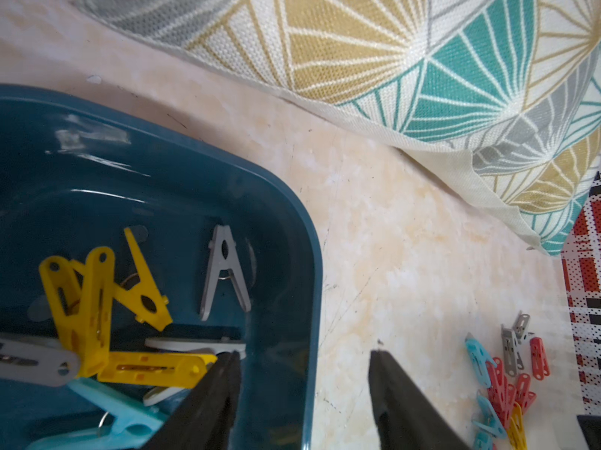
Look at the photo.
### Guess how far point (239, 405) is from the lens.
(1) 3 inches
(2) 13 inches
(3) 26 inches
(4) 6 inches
4

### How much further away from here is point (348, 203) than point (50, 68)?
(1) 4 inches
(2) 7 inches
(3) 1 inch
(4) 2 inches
1

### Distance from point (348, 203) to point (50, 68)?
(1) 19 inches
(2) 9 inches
2

